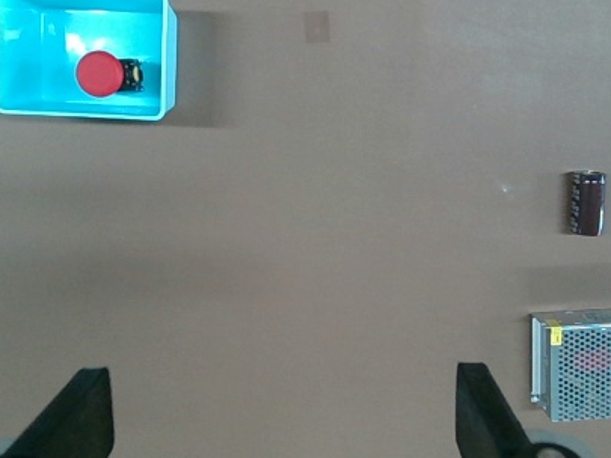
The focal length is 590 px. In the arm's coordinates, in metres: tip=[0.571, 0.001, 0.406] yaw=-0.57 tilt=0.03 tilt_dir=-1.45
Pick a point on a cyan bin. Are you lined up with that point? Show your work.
Cyan bin: pixel (165, 62)
Where the gripper would land: (306, 175)
Offset right in the picture ≈ -0.118 m
Offset up in the picture ≈ 0.110 m
Picture right, in the arm's axes = (cos(yaw), sin(yaw)) = (cos(-0.57), sin(-0.57)) = (0.842, -0.540)
Picture up, in the arm's axes = (-sin(yaw), cos(yaw)) = (0.540, 0.842)
Move = offset right * picture right + offset up * picture up = -0.118 * (0.842, -0.540) + 0.110 * (0.540, 0.842) = (-0.040, 0.156) m
Target = tip + move = (0.571, 0.001) + (-0.040, 0.156) = (0.531, 0.157) m
Distance to move = sqrt((-0.040)^2 + 0.156^2) = 0.161 m
Lined up (within 0.02 m)? 0.161 >= 0.02, so no
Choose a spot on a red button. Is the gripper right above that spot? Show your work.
Red button: pixel (98, 74)
Where the gripper would land: (306, 175)
Offset right in the picture ≈ -0.169 m
Offset up in the picture ≈ 0.100 m
Picture right, in the arm's axes = (cos(yaw), sin(yaw)) = (cos(-0.57), sin(-0.57)) = (0.842, -0.540)
Picture up, in the arm's axes = (-sin(yaw), cos(yaw)) = (0.540, 0.842)
Move = offset right * picture right + offset up * picture up = -0.169 * (0.842, -0.540) + 0.100 * (0.540, 0.842) = (-0.088, 0.175) m
Target = tip + move = (0.571, 0.001) + (-0.088, 0.175) = (0.483, 0.176) m
Distance to move = sqrt((-0.088)^2 + 0.175^2) = 0.196 m
Lined up (within 0.02 m)? 0.196 >= 0.02, so no
